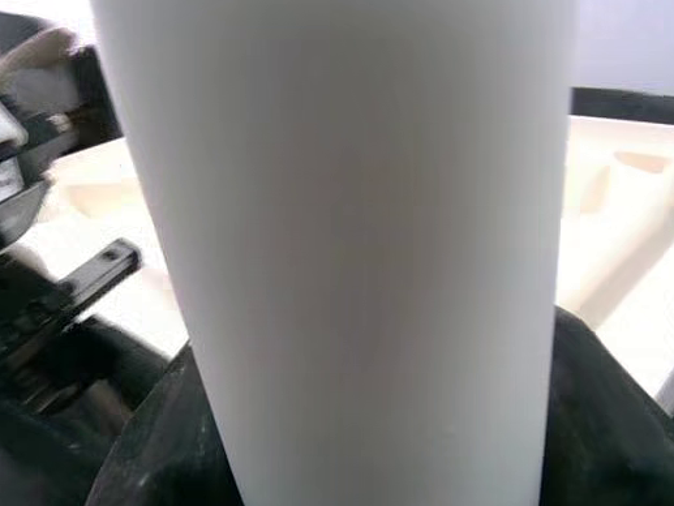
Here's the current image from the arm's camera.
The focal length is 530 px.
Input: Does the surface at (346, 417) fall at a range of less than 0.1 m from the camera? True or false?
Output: true
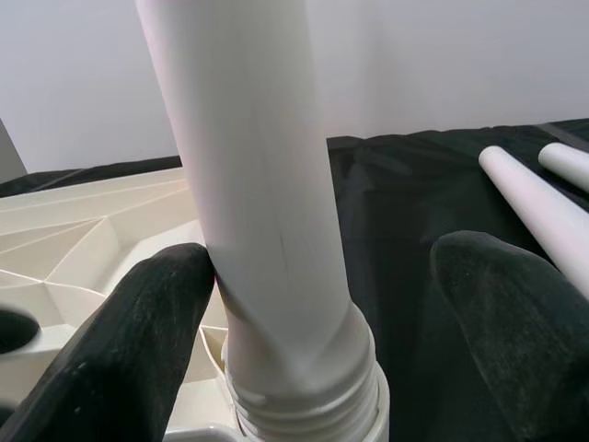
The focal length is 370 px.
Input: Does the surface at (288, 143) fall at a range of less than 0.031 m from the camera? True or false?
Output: false
